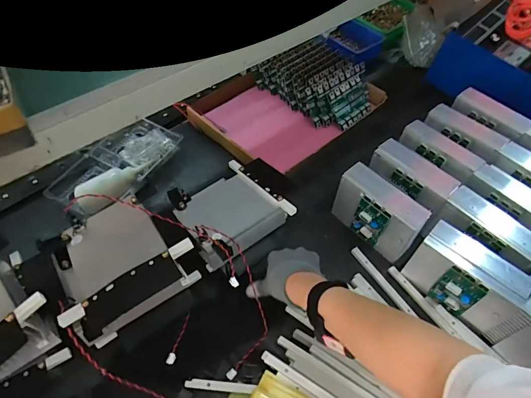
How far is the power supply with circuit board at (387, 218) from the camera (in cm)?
67.8
